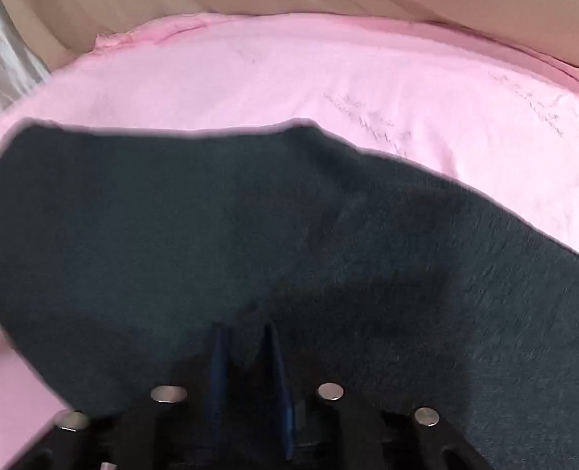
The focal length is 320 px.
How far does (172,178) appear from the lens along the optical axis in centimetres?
18.7

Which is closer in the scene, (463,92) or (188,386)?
(188,386)

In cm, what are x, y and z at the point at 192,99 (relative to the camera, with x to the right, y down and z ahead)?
(-9.3, -13.6, 28.6)

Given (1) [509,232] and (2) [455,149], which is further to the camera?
(2) [455,149]

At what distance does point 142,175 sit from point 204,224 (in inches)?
2.77

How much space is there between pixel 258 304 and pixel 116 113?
298mm

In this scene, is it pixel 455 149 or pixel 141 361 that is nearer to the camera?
pixel 141 361

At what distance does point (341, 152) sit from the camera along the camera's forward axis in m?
0.200

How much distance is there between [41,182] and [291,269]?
0.222 metres

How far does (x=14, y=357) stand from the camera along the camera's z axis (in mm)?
134

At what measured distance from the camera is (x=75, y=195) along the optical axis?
18.9cm

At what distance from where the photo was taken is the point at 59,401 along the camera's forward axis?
11.6 centimetres

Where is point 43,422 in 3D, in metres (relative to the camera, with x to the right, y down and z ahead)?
(-0.128, 0.099, 0.109)

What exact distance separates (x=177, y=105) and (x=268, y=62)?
0.113m

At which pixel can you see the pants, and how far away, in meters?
[167, 228], 0.163 meters

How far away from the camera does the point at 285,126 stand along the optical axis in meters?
0.230

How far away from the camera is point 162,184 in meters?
0.184

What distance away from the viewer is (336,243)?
0.478 feet
